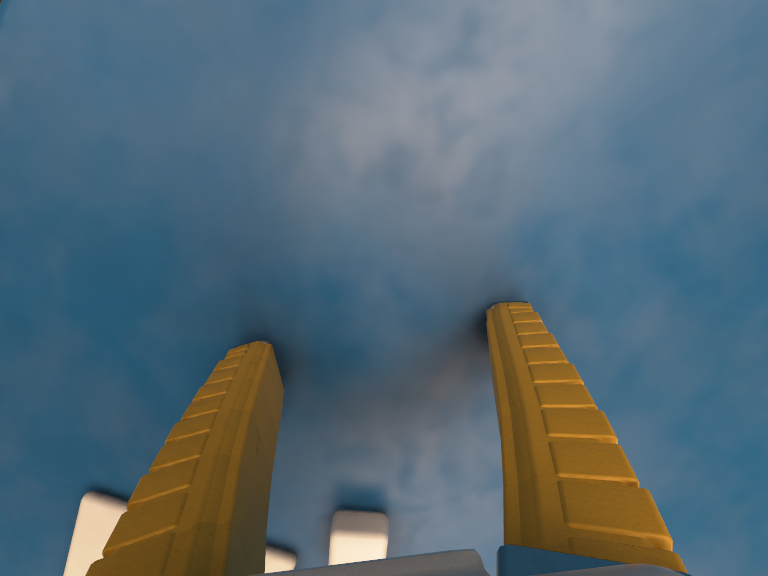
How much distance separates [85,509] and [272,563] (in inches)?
4.02

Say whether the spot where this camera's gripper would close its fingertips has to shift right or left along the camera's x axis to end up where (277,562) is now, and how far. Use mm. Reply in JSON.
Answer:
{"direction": "left", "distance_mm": 58}

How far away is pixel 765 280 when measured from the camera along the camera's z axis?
0.16m

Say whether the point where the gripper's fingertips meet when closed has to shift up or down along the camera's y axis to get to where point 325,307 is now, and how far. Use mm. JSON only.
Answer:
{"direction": "up", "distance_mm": 20}

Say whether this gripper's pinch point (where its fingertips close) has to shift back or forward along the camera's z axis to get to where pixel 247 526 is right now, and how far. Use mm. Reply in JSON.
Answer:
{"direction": "back", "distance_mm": 86}

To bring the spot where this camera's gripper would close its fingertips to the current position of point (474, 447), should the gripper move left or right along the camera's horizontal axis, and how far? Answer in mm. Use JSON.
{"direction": "right", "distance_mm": 48}

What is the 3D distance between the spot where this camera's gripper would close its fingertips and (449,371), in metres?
0.04

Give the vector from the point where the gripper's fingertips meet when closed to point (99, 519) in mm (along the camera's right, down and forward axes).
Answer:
(-150, 93, 21)

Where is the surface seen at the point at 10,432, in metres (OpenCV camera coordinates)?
(-0.193, 0.075, 0.182)

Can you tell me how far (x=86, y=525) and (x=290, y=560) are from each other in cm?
11.0

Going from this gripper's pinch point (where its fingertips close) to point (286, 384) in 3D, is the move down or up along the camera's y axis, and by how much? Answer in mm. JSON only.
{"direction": "down", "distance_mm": 19}

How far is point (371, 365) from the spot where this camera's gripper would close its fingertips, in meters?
0.01

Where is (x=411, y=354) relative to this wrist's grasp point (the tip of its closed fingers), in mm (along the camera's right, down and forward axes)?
(14, 3, 5)

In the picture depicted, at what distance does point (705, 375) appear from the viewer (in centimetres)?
17.3

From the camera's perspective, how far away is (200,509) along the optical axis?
7.2cm

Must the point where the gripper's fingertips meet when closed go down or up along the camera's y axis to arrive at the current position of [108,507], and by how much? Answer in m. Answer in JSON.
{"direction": "down", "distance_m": 0.087}

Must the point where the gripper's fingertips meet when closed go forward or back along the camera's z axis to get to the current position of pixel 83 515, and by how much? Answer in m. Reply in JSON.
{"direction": "forward", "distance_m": 0.020}

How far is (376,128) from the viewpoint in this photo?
0.14 metres

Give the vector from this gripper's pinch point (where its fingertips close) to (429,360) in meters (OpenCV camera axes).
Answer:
(0.023, 0.006, 0.005)

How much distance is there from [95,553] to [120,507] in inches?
1.36
